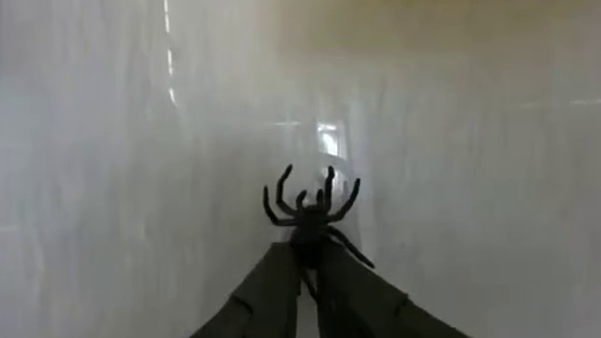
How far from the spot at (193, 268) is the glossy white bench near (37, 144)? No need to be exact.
0.04 metres
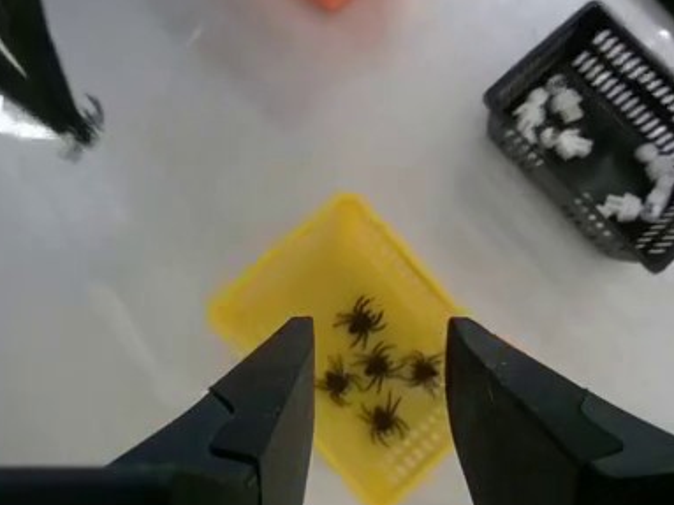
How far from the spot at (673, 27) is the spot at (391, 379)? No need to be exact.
0.35 metres
